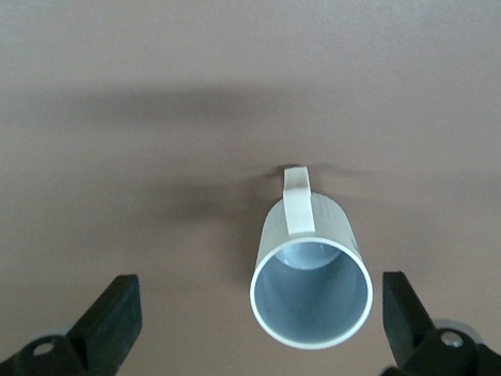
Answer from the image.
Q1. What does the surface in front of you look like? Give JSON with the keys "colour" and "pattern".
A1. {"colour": "greyish beige", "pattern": "plain"}

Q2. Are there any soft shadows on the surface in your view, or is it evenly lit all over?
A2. Yes, soft shadows

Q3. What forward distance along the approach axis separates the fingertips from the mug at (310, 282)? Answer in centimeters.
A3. 17.8

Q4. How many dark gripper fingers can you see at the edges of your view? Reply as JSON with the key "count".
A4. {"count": 2}

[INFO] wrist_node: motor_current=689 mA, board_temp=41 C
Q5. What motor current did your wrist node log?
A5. 689 mA

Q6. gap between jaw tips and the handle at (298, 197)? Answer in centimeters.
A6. 12.8

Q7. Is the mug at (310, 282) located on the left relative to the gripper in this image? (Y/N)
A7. N

